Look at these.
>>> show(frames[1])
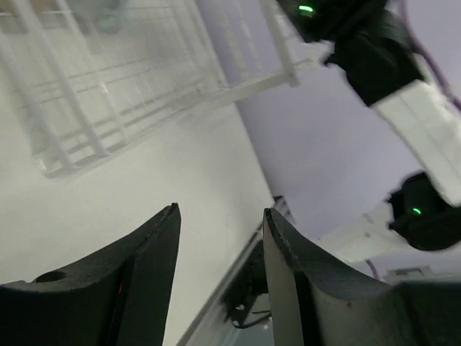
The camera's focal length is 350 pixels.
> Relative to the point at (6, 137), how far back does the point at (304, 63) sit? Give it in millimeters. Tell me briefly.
227 millimetres more distance.
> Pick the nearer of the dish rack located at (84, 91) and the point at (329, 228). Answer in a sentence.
The dish rack located at (84, 91) is in front.
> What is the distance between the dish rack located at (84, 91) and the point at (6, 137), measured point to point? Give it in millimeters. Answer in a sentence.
It's about 132 millimetres.
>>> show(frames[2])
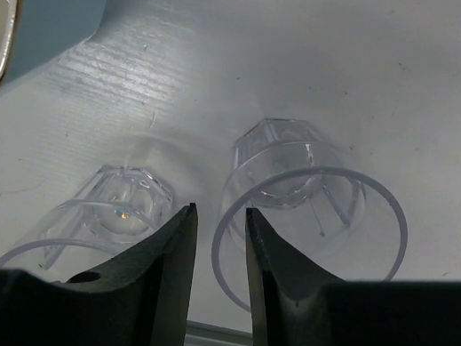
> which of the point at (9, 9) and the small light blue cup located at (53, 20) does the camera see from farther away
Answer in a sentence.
The farther one is the small light blue cup located at (53, 20).
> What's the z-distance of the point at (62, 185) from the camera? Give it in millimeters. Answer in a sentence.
I'd estimate 230 millimetres.
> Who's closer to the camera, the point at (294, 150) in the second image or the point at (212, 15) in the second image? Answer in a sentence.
The point at (212, 15) in the second image is closer.
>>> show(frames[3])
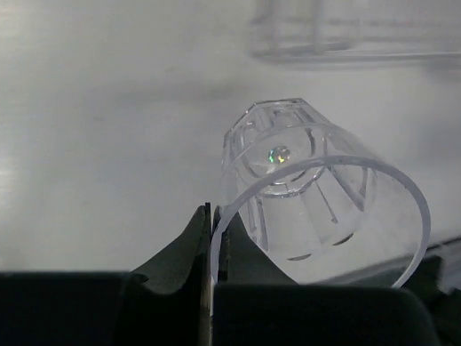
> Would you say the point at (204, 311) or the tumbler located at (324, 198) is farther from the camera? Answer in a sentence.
It would be the tumbler located at (324, 198).
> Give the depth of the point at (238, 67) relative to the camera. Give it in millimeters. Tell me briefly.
Estimated at 333 millimetres.
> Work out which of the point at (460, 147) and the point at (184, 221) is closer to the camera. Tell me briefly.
The point at (184, 221), it seems.
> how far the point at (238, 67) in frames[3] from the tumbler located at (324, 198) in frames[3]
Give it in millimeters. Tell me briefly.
Estimated: 208 millimetres.
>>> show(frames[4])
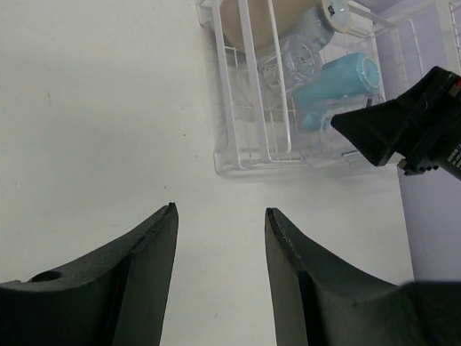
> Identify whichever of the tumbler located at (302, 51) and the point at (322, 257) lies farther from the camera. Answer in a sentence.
That's the tumbler located at (302, 51).
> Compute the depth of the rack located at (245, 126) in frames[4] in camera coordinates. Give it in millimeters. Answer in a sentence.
I'd say 534 millimetres.
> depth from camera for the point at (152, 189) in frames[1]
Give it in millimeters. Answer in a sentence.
That's 538 millimetres.
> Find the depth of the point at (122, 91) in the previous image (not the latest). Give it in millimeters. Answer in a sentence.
That's 295 millimetres.
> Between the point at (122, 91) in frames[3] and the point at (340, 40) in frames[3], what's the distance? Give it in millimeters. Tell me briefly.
Roughly 236 millimetres in a straight line.
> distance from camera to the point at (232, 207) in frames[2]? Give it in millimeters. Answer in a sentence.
I'd estimate 228 millimetres.
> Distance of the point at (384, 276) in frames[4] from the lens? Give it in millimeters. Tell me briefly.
708 millimetres from the camera.
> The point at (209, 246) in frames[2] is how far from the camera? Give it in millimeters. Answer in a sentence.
I'd say 256 millimetres.
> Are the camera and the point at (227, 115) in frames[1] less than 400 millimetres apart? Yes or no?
No.
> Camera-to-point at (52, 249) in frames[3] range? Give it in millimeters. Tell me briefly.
Roughly 309 millimetres from the viewpoint.
